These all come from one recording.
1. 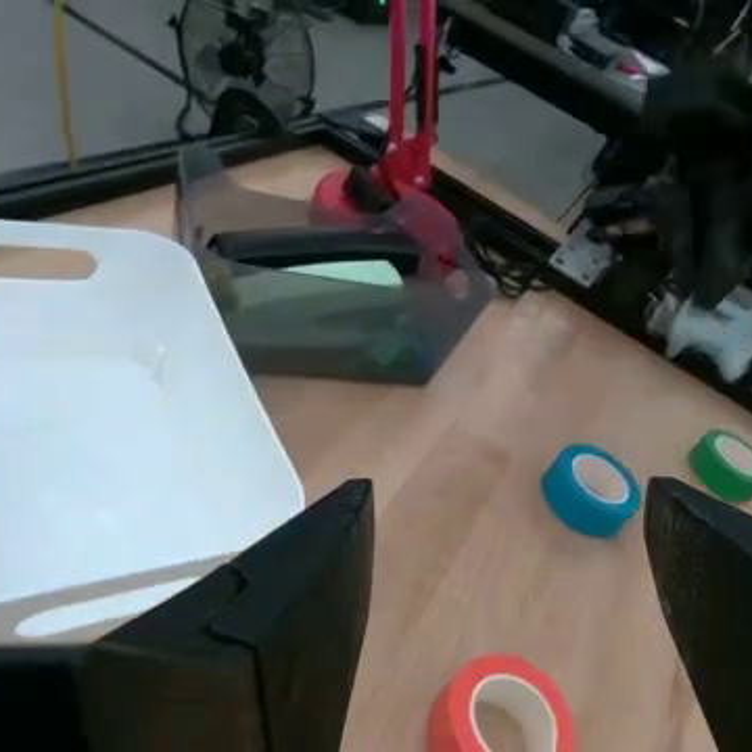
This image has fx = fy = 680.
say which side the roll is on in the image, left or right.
right
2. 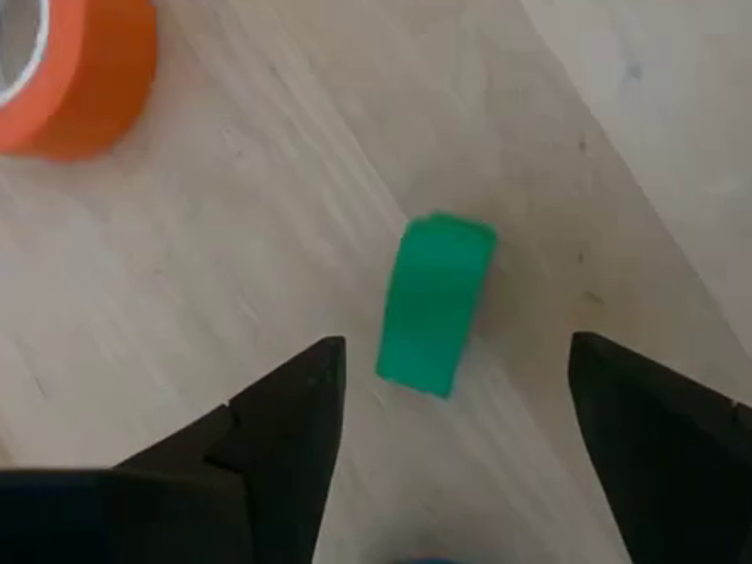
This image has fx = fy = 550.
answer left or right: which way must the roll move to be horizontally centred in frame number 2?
right
